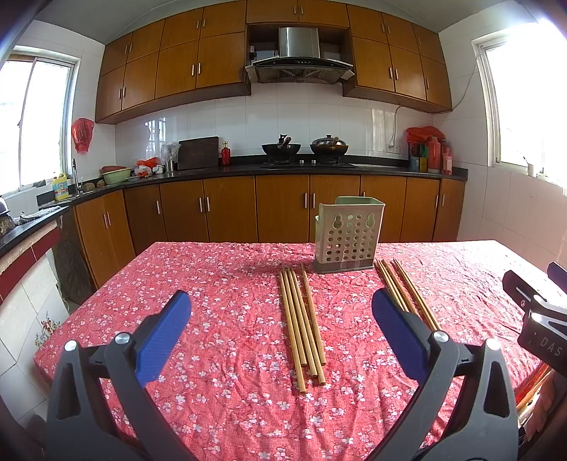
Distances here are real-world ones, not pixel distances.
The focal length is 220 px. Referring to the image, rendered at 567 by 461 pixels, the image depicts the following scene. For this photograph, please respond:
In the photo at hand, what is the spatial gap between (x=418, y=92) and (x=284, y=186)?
1592 millimetres

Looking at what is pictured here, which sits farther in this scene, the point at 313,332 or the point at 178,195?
the point at 178,195

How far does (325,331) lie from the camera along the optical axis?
28.3cm

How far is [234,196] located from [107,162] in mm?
1706

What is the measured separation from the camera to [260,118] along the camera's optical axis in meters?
1.857

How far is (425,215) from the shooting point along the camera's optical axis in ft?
5.264

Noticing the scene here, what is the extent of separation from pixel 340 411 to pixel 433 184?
6.315ft

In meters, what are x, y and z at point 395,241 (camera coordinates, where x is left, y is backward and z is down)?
(-0.960, -1.684, 0.082)

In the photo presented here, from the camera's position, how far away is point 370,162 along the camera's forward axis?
1999 millimetres

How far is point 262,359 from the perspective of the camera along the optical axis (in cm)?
23.7

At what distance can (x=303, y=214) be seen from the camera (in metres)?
1.585

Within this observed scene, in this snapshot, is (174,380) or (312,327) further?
(312,327)

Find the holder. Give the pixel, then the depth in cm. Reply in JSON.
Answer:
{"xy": [349, 233], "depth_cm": 41.0}

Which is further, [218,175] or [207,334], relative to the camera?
[218,175]

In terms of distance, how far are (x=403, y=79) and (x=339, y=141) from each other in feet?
3.076

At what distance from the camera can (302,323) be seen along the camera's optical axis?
0.962ft

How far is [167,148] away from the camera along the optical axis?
180.5 cm

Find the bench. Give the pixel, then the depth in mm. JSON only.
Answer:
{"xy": [212, 283], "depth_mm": 399}

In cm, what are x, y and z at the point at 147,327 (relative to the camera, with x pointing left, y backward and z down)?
(5.6, -7.2, 4.0)
